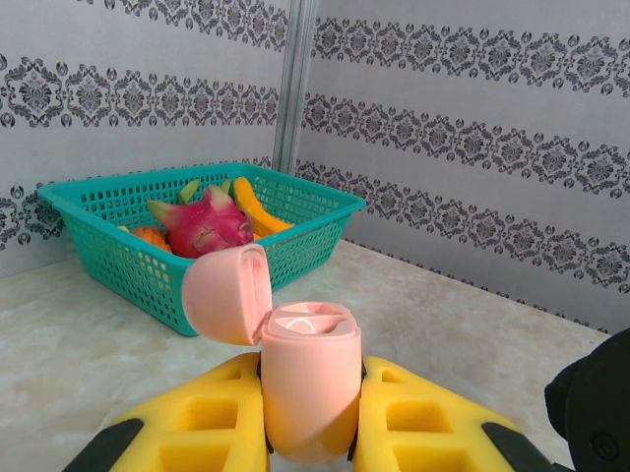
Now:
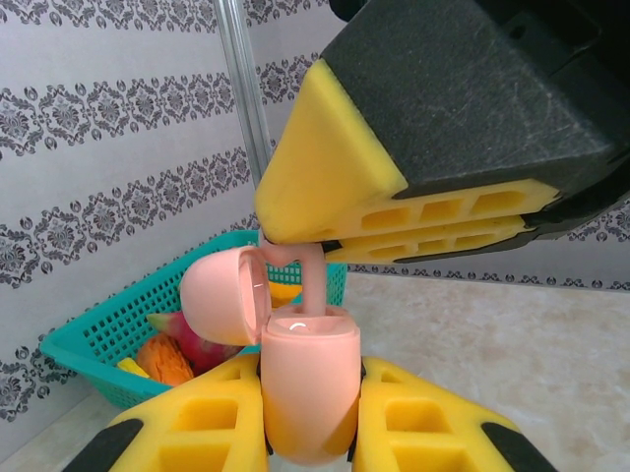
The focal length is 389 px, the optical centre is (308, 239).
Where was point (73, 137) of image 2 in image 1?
[131, 6]
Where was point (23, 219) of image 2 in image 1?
[60, 63]
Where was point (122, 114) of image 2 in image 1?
[182, 6]
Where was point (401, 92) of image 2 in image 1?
moved
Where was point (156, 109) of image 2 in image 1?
[214, 16]
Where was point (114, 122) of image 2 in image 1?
[173, 10]
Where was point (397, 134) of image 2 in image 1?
moved
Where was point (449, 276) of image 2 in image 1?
[431, 271]
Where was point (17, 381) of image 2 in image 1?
[4, 216]
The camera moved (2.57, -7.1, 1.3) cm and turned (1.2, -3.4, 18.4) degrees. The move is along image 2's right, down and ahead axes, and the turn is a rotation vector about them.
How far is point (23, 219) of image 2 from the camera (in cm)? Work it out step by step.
Match in image 1: (60, 63)
Lens distortion: small
With the camera's turn undone = (60, 63) rotated by (-1.2, 3.4, -18.4) degrees = (54, 158)
Shift in y = 158 − 219 = -61 px
Pixels from centre = 158 − 239 = -81 px
Depth = (focal length × move down − pixels from centre × move ahead) / shift = (389 × (-7.1) − (-81) × 1.3) / (-61) = (-2761.9 − (-105.3)) / (-61) = -2656.6 / (-61) = 43.6 cm
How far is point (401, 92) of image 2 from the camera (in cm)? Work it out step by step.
Match in image 1: it moved, so can't triangulate
Depth by eye ≈ 7.3 cm
